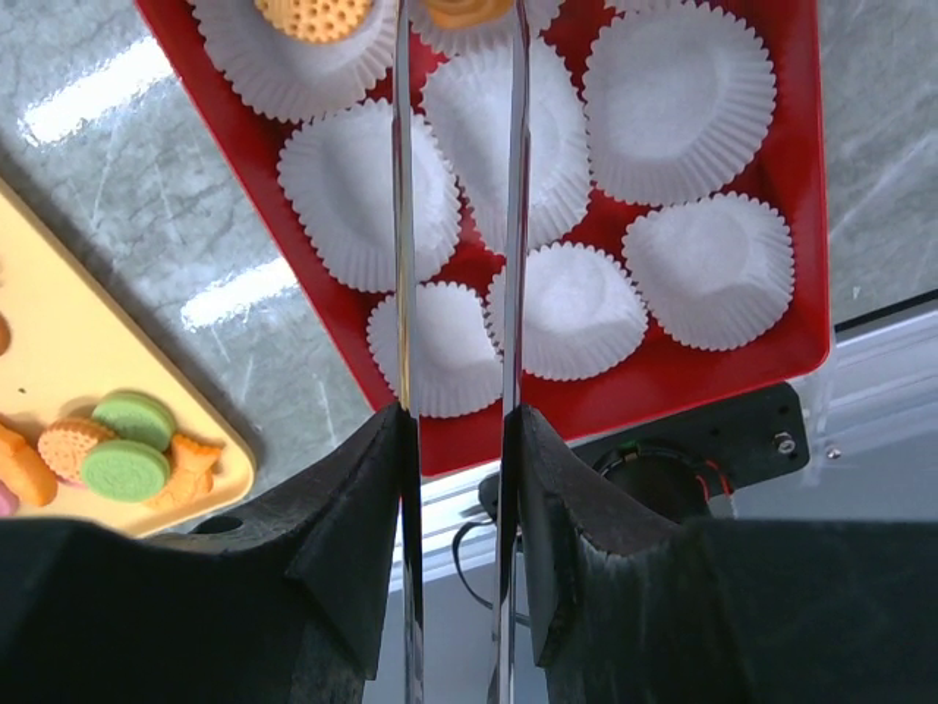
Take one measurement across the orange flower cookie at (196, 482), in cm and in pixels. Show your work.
Physical span ≈ 2.5 cm
Edge pixels: (172, 471), (212, 489)
Apparent span = √((212 - 172)² + (489 - 471)²) = 44 px
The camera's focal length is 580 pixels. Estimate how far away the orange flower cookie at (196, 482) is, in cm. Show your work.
Distance = focal length × physical span / apparent span = 580 × 2.5 / 44 = 33.0 cm
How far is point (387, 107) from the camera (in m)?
0.232
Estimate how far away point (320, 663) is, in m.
0.077
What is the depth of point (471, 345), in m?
0.299
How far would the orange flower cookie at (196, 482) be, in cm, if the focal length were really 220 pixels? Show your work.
Distance = focal length × physical span / apparent span = 220 × 2.5 / 44 = 12.5 cm
